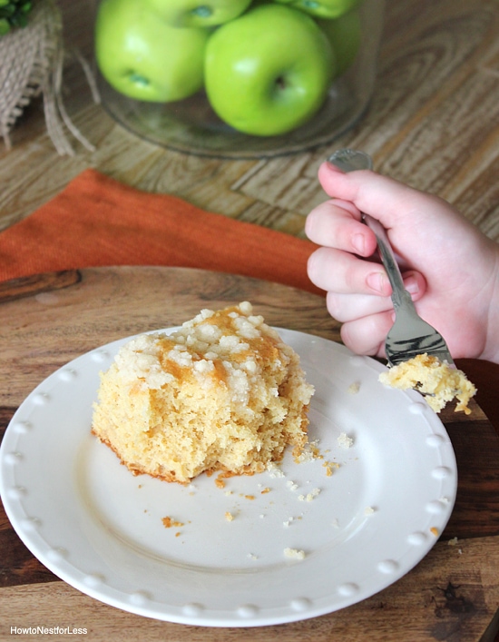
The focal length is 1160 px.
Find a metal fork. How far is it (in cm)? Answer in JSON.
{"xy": [404, 307], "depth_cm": 47.0}
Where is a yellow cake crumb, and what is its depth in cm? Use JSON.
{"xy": [204, 398], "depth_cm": 43.9}
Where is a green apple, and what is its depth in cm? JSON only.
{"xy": [268, 70], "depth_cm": 62.5}
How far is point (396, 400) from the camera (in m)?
0.472
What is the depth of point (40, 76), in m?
0.710
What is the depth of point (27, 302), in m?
0.529
